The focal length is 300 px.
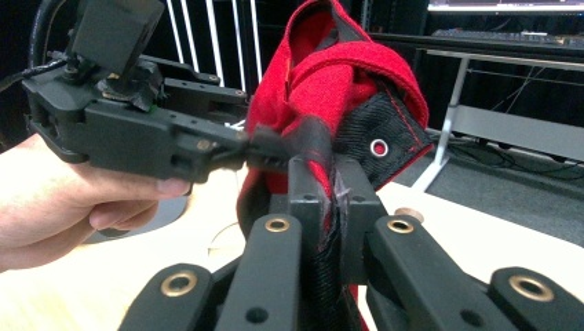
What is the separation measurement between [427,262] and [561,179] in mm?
2140

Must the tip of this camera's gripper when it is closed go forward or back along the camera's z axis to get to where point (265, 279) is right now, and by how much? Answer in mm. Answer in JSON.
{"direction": "back", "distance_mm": 57}

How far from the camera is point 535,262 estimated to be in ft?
1.421

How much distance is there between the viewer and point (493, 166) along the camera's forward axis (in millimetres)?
1769

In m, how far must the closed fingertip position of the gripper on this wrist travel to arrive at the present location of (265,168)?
0.043

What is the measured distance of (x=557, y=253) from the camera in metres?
0.448

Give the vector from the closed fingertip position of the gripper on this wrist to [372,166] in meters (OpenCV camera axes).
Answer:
(0.025, -0.008, 0.012)

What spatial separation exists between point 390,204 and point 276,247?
20.66 inches

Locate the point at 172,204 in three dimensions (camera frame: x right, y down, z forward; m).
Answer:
(-0.211, 0.069, 0.534)

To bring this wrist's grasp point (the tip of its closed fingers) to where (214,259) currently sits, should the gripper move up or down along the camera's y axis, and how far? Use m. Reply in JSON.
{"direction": "down", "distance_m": 0.131}

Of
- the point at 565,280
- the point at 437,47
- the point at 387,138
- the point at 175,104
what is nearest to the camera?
the point at 387,138

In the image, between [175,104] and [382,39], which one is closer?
[175,104]

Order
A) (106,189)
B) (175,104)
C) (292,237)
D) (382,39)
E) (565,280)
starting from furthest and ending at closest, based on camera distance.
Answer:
(382,39) > (565,280) > (175,104) > (106,189) > (292,237)

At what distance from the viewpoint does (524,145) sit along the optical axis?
1.455 m

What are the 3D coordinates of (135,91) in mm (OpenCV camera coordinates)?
(-75, -36, 143)

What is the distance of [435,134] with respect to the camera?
6.725 ft

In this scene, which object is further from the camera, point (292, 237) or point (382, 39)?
point (382, 39)

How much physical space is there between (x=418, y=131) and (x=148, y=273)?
42.8 cm

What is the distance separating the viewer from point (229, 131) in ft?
0.491

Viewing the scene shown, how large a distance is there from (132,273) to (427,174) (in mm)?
1567

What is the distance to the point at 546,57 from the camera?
2.816 feet

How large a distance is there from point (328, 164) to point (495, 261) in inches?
18.41

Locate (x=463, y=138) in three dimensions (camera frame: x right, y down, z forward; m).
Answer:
(1.158, -0.185, 1.993)

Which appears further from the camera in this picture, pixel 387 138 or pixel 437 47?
pixel 437 47

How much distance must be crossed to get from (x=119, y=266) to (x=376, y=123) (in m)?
0.461

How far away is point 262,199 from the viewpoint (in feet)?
0.537

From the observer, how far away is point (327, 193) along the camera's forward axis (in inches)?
3.43
